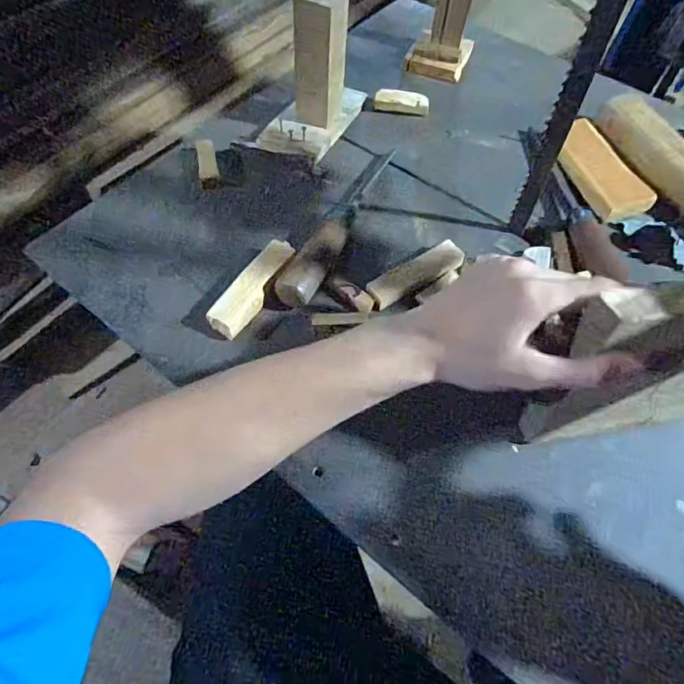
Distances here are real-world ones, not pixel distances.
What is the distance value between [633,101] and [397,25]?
36.1 centimetres

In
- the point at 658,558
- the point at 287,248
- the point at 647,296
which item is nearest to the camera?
the point at 647,296

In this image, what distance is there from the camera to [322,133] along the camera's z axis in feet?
1.650

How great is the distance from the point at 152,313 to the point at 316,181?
215 mm

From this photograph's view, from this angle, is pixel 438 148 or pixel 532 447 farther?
pixel 438 148

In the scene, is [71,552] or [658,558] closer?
[71,552]

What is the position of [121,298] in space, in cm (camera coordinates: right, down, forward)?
(-19.8, -4.3, 42.2)

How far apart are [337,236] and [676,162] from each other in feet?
1.193

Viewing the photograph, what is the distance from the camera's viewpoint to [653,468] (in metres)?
0.370

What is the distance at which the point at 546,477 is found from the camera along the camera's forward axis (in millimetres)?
371

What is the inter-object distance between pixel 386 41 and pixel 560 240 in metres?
0.448

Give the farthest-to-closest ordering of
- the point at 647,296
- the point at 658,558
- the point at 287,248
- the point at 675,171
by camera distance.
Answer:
the point at 675,171 → the point at 287,248 → the point at 658,558 → the point at 647,296

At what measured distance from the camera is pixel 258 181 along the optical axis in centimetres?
48.8

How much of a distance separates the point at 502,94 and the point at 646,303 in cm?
42.7

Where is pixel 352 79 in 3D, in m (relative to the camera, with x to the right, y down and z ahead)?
(0.016, -0.425, 0.716)

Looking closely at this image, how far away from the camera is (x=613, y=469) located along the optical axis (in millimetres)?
368

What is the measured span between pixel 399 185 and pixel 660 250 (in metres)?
0.262

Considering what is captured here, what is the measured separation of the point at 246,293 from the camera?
1.320 ft

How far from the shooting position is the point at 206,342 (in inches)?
16.19

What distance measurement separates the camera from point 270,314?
41.2 cm

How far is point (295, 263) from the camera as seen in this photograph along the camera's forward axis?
41.1cm

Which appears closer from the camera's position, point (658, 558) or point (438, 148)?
point (658, 558)

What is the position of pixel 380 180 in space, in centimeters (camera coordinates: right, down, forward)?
(3.9, -17.5, 48.9)
